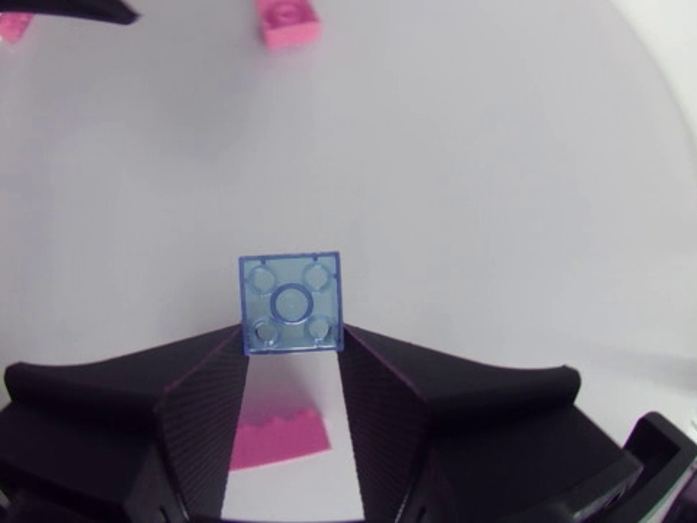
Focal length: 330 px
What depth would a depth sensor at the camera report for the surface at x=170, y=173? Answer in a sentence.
The camera is 155 mm from the surface at x=170, y=173.
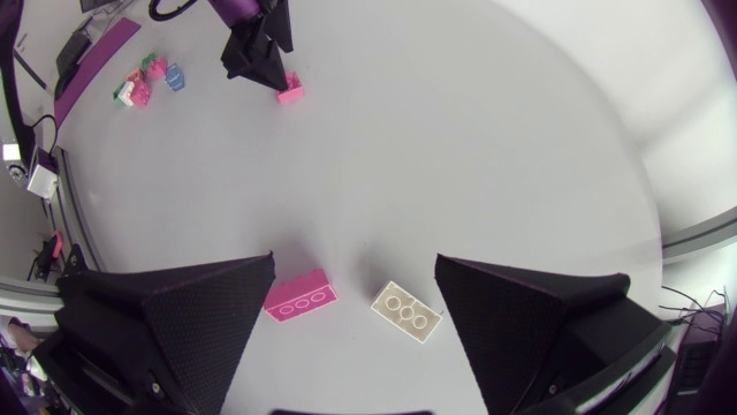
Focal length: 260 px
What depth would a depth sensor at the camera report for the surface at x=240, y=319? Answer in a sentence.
The camera is 80 mm from the surface at x=240, y=319.
